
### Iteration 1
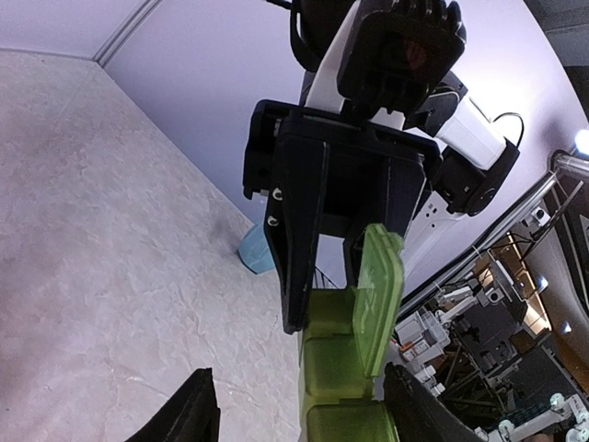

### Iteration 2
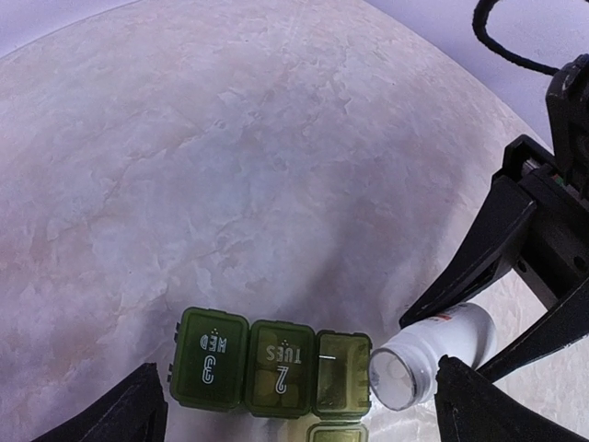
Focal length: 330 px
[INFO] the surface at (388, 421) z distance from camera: 146 millimeters
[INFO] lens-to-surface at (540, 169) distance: 112 millimeters
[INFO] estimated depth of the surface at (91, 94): 197 millimeters
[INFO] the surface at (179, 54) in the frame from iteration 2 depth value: 245 millimeters
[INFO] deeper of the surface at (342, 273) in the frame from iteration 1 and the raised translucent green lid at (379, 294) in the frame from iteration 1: the surface at (342, 273) in the frame from iteration 1
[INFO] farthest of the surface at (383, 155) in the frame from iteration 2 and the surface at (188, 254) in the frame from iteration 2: the surface at (383, 155) in the frame from iteration 2
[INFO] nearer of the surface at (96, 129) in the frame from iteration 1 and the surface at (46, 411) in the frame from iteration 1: the surface at (46, 411) in the frame from iteration 1
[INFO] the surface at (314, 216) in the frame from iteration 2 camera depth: 199 millimeters
